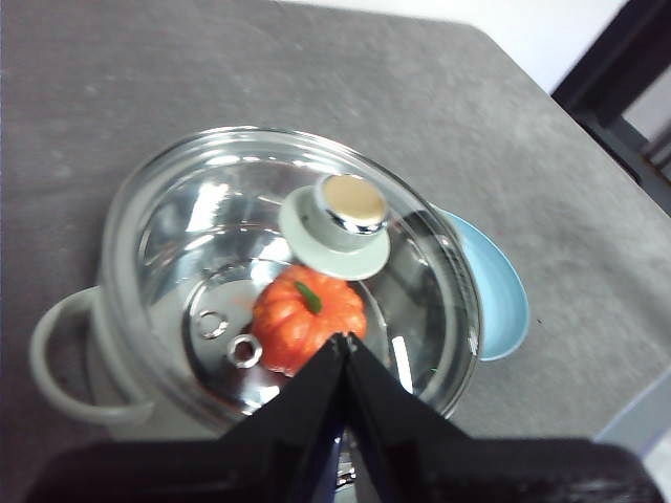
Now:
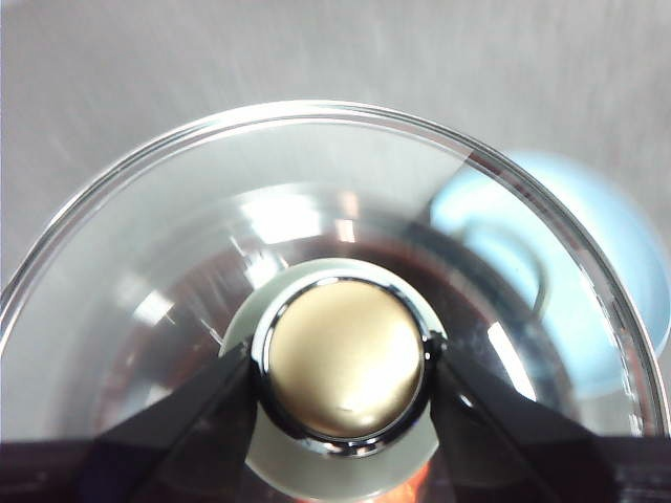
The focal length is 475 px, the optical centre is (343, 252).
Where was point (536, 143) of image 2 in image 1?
[452, 202]
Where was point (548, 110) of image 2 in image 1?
[463, 185]
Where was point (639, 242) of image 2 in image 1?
[513, 280]
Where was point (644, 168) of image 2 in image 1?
[521, 241]
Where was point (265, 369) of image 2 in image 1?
moved
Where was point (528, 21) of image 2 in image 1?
[458, 128]
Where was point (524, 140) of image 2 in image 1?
[444, 198]
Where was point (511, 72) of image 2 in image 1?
[441, 154]
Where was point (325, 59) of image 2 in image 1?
[310, 97]
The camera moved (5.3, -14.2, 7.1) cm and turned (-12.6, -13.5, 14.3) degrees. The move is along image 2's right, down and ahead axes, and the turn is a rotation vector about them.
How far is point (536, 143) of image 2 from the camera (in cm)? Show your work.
Match in image 1: (452, 202)
Lens distortion: small
Corrected for the turn = (452, 202) rotated by (12.6, 13.5, -14.3) degrees = (556, 38)
Disparity in y = 38 − 143 = -105 px
Pixels from centre = 38 − 252 = -214 px
Depth = (focal length × move down − pixels from centre × move ahead) / disparity = (475 × (-14.2) − (-214) × 7.1) / (-105) = (-6745 − (-1519.4)) / (-105) = -5225.6 / (-105) = 49.8 cm
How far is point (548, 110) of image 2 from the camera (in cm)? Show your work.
Match in image 1: (463, 185)
Lens distortion: small
Corrected for the turn = (463, 185) rotated by (12.6, 13.5, -14.3) degrees = (566, 13)
Disparity in y = 13 − 110 = -97 px
Pixels from centre = 13 − 252 = -239 px
Depth = (focal length × move down − pixels from centre × move ahead) / disparity = (475 × (-14.2) − (-239) × 7.1) / (-97) = (-6745 − (-1696.9)) / (-97) = -5048.1 / (-97) = 52.0 cm
